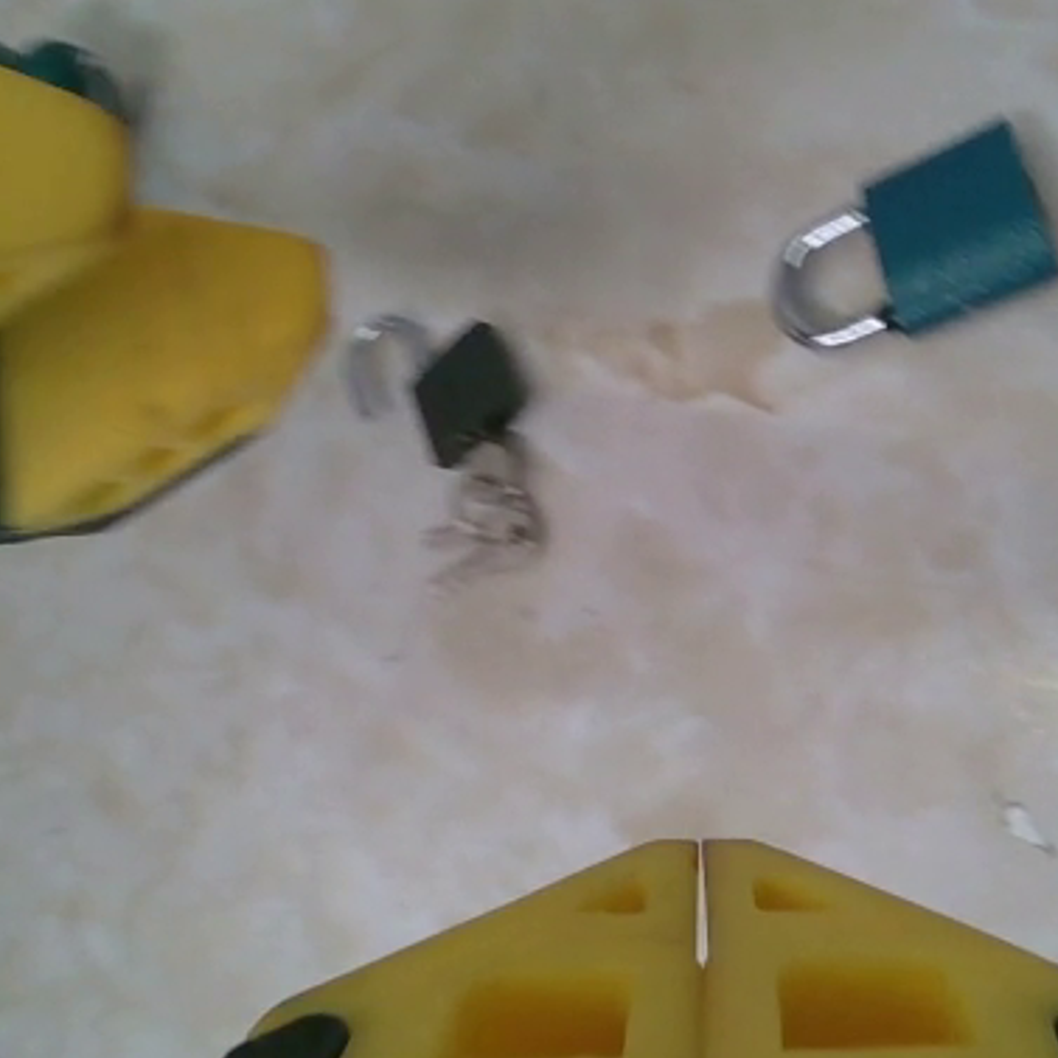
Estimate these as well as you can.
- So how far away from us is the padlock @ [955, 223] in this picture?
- 22.9 centimeters.
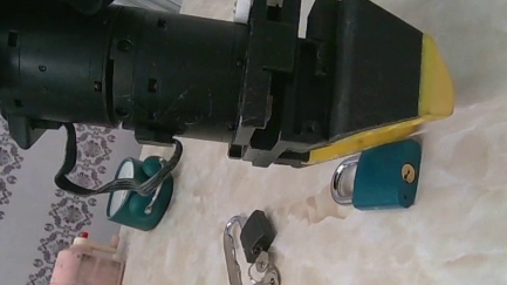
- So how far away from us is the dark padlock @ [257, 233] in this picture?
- 35.0 centimeters.
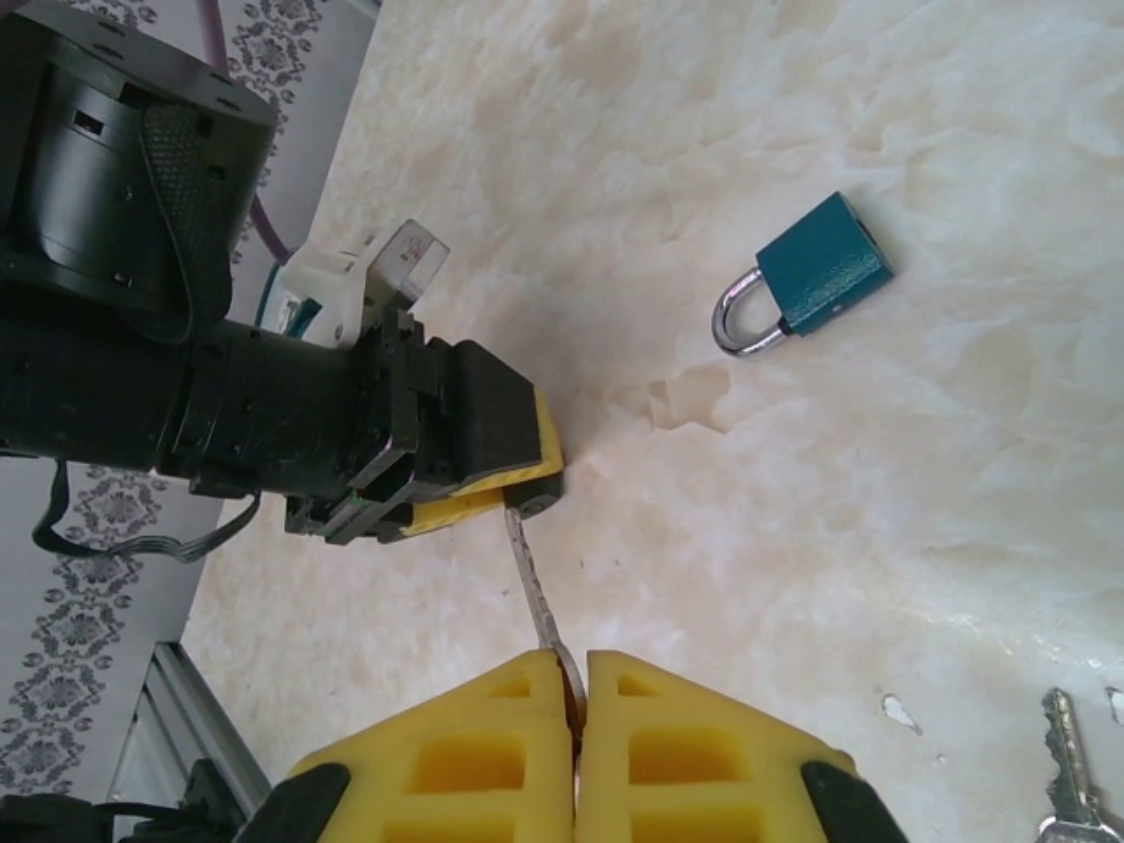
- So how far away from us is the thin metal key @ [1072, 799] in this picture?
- 15.6 centimeters.
